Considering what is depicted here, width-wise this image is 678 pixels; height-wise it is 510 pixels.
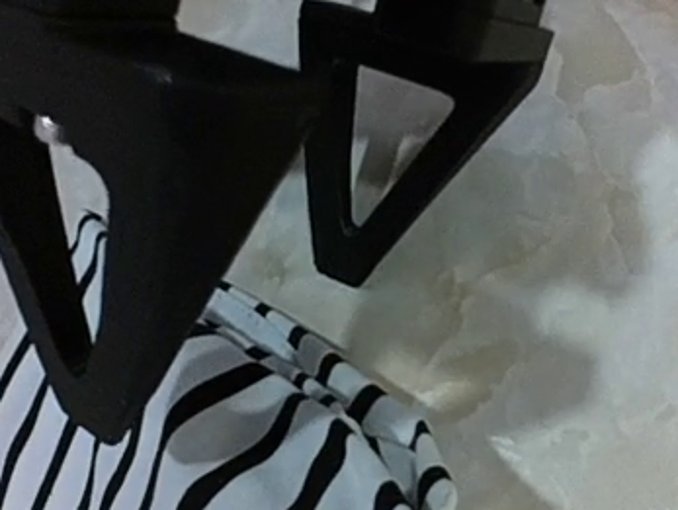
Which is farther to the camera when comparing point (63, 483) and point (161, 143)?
point (63, 483)

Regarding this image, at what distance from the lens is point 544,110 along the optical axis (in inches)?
7.61

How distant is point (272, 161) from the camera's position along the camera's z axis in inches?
2.90

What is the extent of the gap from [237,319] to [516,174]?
0.094 m

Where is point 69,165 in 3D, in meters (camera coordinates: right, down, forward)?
(-0.115, -0.037, 0.267)

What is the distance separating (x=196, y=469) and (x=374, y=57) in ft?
0.404

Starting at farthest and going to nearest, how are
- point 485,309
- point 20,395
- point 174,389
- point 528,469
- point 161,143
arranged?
point 20,395 > point 174,389 > point 485,309 > point 528,469 > point 161,143

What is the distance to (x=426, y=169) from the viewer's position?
6.54 inches

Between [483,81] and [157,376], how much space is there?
10.3cm

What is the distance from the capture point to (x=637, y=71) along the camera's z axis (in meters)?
0.187

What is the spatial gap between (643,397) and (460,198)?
78 mm

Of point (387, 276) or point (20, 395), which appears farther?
point (20, 395)

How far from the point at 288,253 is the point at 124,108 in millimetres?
139

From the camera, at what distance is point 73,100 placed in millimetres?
71

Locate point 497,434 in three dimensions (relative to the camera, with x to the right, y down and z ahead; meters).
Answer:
(0.039, 0.045, 0.158)

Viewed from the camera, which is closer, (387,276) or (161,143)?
(161,143)

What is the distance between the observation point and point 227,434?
7.18 inches

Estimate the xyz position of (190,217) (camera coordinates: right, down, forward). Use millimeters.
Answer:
(-17, -4, 73)

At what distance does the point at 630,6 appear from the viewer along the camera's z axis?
199mm

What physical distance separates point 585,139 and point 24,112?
6.07 inches

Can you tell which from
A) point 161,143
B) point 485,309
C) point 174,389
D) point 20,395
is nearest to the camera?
point 161,143

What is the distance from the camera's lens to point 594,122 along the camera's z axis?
0.607 ft

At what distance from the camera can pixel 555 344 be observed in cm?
16.2
